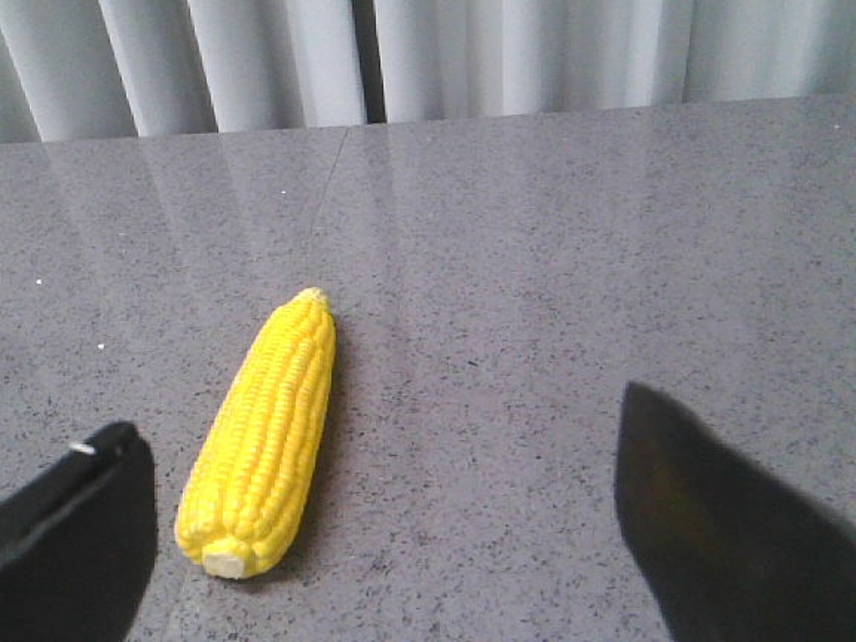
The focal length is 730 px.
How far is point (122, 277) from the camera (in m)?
0.534
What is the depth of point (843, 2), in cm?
63.3
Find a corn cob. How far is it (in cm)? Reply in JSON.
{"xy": [250, 479], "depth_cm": 30.2}
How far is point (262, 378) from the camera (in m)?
0.351
